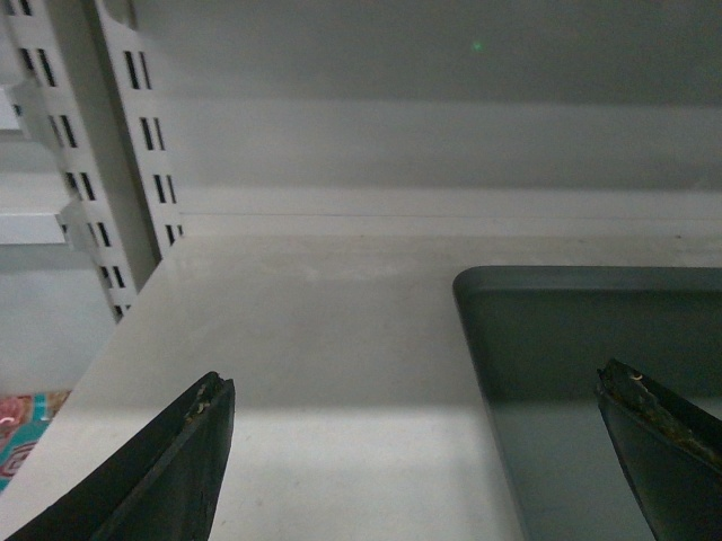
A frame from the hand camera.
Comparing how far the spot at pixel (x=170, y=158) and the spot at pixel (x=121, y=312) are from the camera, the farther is the spot at pixel (x=121, y=312).
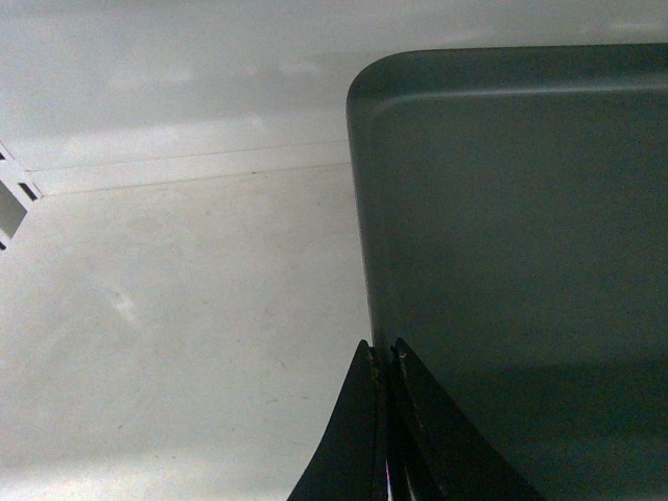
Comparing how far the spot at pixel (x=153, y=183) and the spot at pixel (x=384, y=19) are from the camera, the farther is the spot at pixel (x=153, y=183).
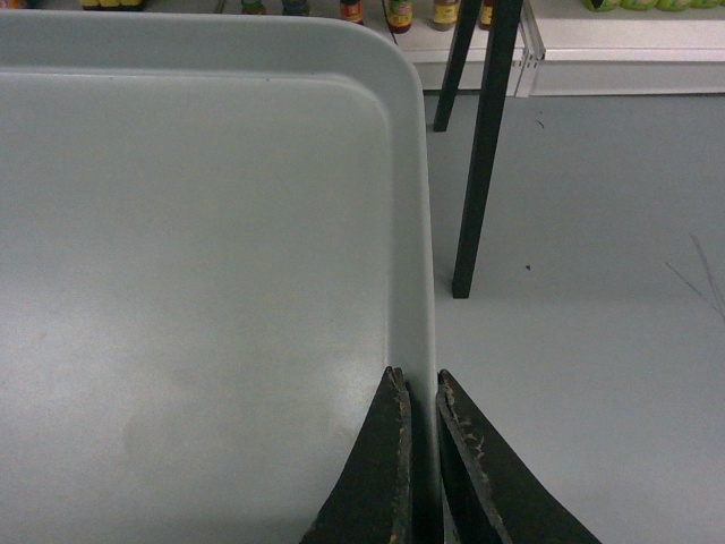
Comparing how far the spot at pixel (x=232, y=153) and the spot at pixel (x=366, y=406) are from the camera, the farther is the spot at pixel (x=232, y=153).
